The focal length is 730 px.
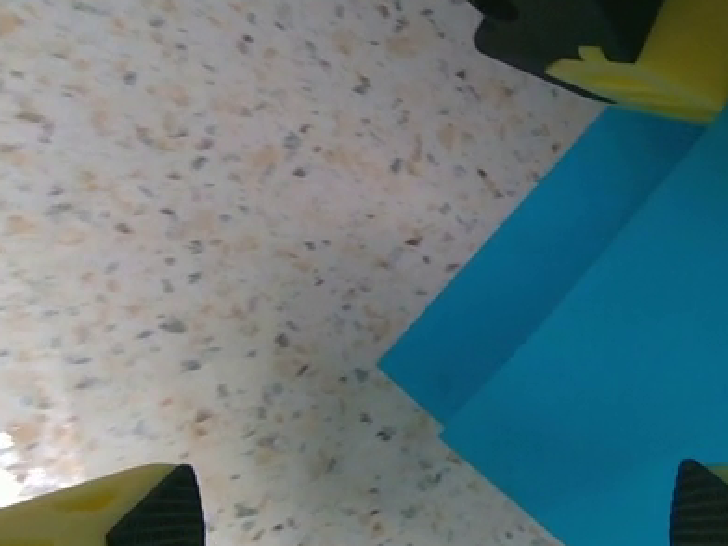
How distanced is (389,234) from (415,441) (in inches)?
1.61

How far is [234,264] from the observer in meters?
0.14

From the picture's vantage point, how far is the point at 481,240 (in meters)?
0.15

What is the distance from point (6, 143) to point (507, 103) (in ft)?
0.32

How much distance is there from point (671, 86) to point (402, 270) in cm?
6.3

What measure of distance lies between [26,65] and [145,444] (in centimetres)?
7.5

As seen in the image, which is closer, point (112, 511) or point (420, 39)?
point (112, 511)

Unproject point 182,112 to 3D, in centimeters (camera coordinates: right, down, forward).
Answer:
(-3.5, -3.1, 14.3)

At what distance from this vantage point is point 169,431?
0.14 meters

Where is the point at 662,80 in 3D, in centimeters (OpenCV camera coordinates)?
(4.2, -2.7, 9.9)

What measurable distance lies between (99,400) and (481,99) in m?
0.09

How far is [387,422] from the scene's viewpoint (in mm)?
145

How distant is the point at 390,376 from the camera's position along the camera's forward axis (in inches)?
5.70

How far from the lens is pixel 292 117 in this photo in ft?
0.47

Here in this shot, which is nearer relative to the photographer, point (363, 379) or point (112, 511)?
point (112, 511)

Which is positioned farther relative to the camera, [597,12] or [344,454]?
[344,454]

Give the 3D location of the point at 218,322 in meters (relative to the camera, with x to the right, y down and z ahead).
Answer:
(-0.028, 0.009, 0.143)

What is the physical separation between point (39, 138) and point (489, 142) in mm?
87

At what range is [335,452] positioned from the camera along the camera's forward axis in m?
0.14

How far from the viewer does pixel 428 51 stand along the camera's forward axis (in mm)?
145

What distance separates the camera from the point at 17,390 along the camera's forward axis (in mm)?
141
